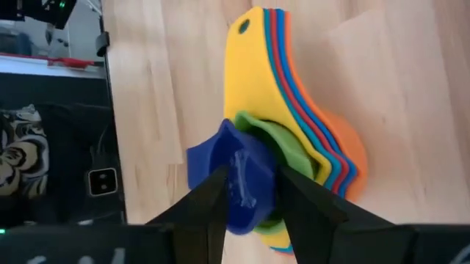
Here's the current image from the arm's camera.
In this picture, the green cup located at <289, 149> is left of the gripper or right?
Right, no doubt.
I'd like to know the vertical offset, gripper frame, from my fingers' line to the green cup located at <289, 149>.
I'd say 10 mm up.
